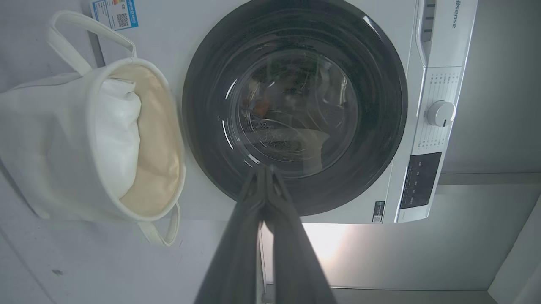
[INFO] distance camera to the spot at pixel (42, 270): 0.401 m.
